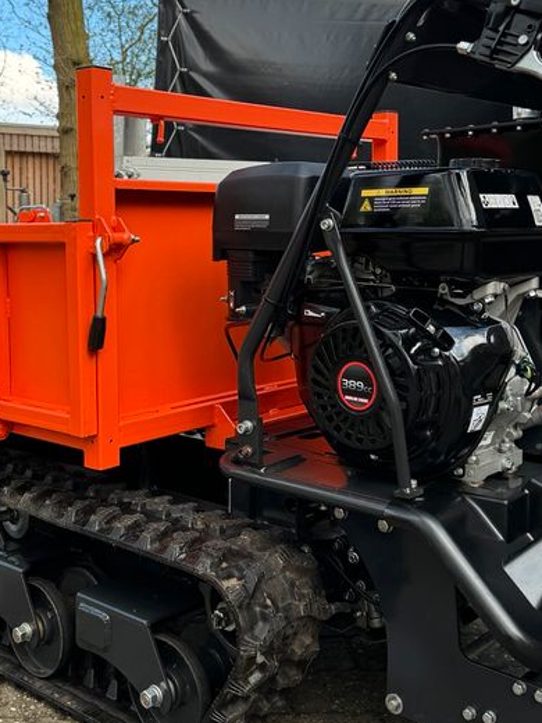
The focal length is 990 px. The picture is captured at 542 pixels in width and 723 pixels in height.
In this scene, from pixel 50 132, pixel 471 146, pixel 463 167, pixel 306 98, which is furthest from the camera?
pixel 50 132

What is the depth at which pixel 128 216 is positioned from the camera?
9.57 ft

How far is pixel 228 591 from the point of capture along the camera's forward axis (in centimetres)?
265

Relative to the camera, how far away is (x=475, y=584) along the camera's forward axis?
2.41 metres

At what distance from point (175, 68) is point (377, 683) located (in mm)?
5534

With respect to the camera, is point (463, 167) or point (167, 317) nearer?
point (463, 167)

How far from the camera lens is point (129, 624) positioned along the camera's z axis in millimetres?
2955

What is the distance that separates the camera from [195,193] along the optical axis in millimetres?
3138

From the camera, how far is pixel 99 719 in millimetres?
3127

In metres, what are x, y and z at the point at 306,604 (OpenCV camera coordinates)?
(0.09, 0.66, 2.77)

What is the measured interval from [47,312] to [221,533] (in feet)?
2.67

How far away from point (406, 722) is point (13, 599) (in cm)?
132

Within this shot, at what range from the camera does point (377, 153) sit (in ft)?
14.9

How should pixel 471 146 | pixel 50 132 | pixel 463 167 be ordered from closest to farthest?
1. pixel 463 167
2. pixel 471 146
3. pixel 50 132

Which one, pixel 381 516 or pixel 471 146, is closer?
pixel 381 516

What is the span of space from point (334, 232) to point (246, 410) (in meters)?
0.59

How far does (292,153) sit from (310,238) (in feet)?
17.7

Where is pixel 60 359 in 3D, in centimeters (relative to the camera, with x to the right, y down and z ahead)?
(-61, -1, 288)

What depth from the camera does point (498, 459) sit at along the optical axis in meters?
2.73

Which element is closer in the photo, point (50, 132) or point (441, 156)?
point (441, 156)

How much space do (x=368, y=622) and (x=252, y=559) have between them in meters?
0.50

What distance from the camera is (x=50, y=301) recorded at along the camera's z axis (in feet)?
9.44

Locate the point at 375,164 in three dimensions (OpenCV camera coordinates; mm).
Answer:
(327, -614, 3075)
